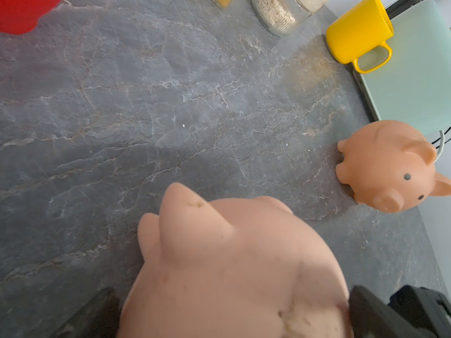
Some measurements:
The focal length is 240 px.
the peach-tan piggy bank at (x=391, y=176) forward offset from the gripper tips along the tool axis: 18.0cm
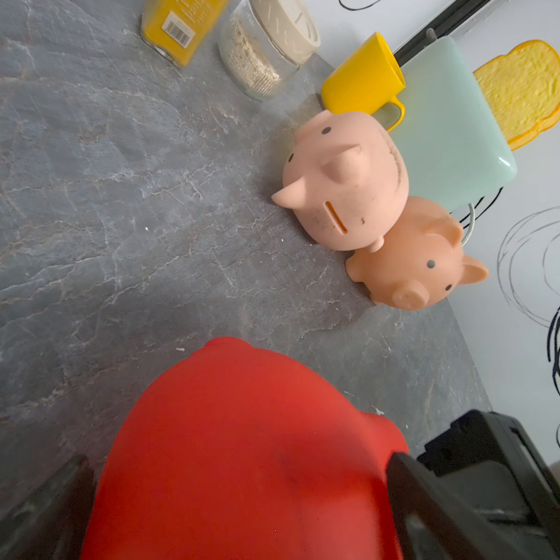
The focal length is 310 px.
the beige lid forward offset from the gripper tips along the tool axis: 27.7cm
